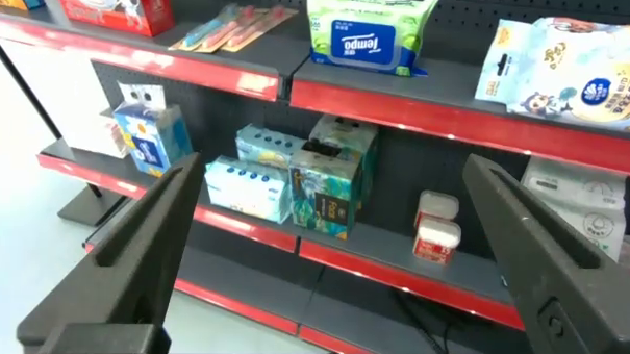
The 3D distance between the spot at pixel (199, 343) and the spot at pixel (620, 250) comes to 42.4 inches.
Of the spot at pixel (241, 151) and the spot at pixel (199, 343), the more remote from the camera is the spot at pixel (199, 343).
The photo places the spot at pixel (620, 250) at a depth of 26.0 inches.
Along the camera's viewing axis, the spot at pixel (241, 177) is 30.5 inches out.
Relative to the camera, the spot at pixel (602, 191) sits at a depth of 27.5 inches.
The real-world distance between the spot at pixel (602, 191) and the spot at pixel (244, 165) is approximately 30.0 inches.
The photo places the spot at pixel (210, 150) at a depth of 42.1 inches.
